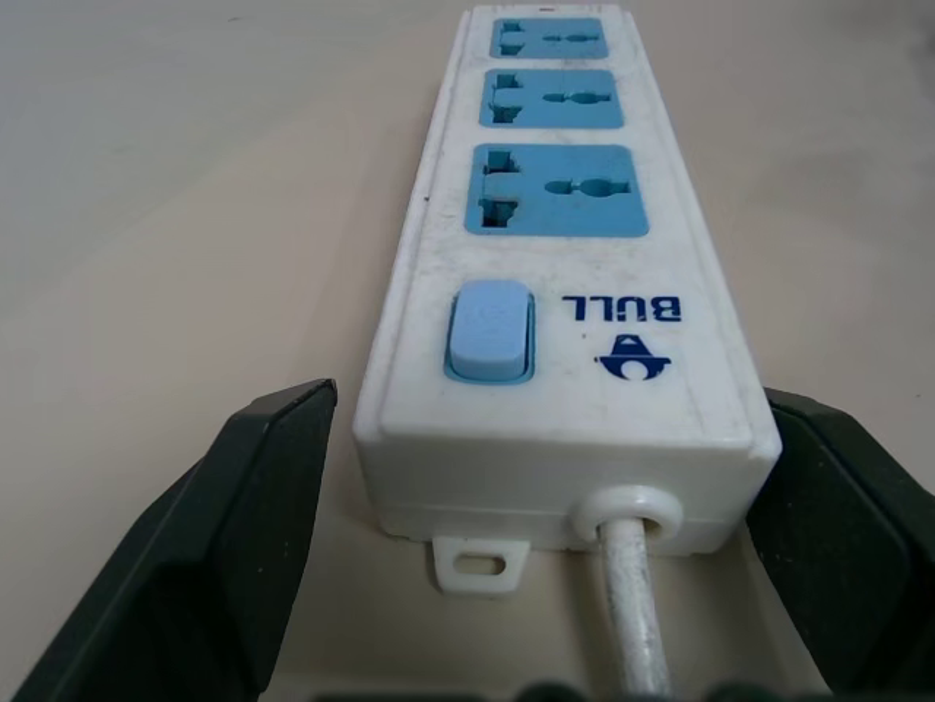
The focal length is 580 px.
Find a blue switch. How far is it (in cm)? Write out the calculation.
Pixel: (488, 331)
Edges: (449, 331), (533, 331)
Size in the image = 533 - 449 = 84 px
Real size: about 1.2 cm
Distance from the camera = focal length * real size / size in the image = 580 * 1.2 / 84 = 8.3 cm
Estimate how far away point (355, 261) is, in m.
0.147
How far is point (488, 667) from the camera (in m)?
0.086
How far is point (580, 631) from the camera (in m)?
0.088
